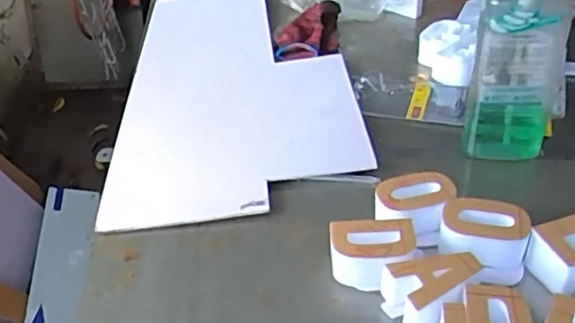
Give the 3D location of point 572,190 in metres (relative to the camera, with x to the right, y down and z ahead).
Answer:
(0.347, 0.035, 0.723)

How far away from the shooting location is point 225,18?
1.09 metres

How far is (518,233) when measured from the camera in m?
0.58

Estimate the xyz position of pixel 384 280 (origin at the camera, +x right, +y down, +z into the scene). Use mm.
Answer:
(93, 115, 575)

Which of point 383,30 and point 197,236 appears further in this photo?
point 383,30

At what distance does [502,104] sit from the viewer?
0.70m

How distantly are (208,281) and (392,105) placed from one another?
1.241ft

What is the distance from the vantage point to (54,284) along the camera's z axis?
5.552 feet

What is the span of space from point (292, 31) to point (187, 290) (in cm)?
56.4

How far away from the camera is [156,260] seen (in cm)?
64.4

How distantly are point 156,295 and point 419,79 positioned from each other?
0.52 meters

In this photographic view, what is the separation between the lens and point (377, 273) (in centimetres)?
57.5

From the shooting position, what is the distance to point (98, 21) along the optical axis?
2045mm

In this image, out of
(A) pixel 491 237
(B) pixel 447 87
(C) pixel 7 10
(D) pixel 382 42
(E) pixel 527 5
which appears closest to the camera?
(A) pixel 491 237

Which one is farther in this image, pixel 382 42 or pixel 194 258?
pixel 382 42

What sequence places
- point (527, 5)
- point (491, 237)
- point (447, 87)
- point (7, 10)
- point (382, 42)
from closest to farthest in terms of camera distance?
point (491, 237), point (527, 5), point (447, 87), point (382, 42), point (7, 10)

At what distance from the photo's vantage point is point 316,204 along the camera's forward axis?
2.421ft

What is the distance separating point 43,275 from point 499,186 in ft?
4.55

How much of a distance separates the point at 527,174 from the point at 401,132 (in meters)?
0.17

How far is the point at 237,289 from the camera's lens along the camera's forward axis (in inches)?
23.84

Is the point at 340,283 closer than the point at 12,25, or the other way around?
the point at 340,283

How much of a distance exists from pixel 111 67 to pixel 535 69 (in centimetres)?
180.3

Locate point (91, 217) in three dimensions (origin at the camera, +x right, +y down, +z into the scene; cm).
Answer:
(-59.1, 16.8, 179.2)
